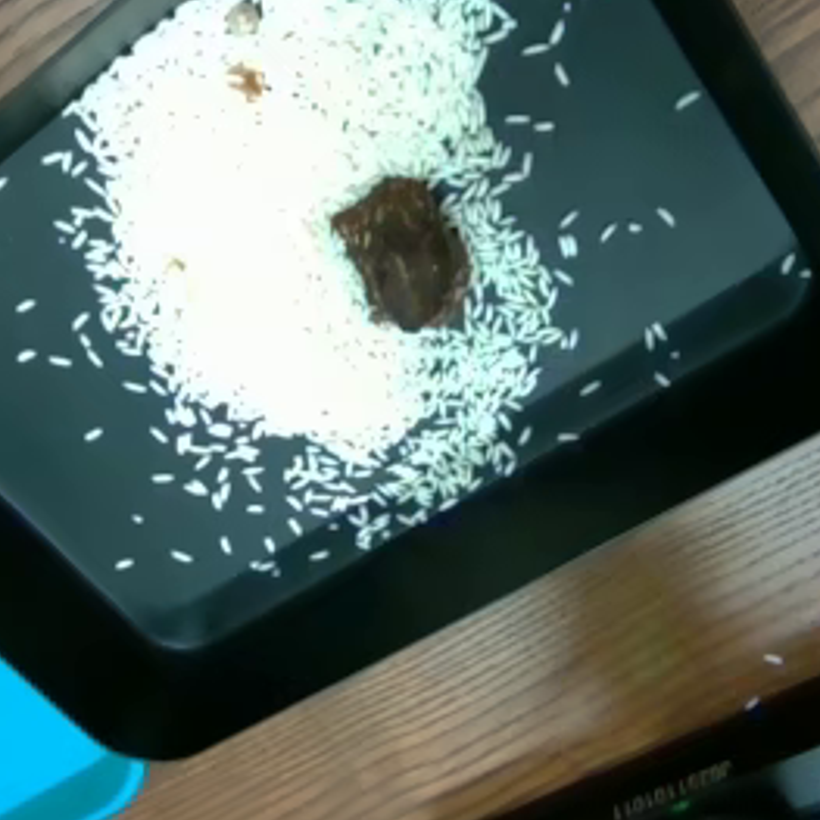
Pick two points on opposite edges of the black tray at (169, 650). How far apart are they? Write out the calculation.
Physical span ~ 19.8 cm
Edges: (118, 4), (466, 610)
Span in pixels = sqrt((466 - 118)**2 + (610 - 4)**2) = 699 px
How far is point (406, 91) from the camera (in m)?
0.265
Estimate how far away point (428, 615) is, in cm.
30.7
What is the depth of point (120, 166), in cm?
28.2
